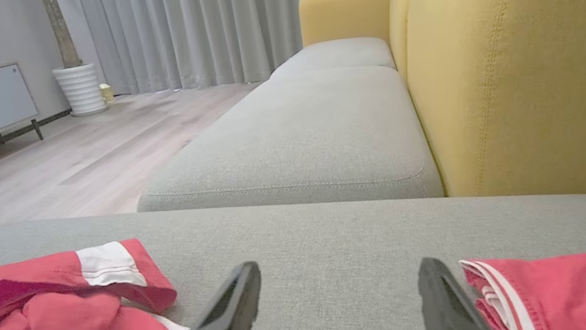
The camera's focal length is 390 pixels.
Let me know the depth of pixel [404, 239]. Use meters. 0.379
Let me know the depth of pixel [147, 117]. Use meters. 3.132
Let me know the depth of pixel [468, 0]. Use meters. 0.595
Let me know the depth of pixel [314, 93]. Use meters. 1.158
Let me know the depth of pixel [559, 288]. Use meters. 0.237
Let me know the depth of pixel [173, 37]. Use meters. 4.039
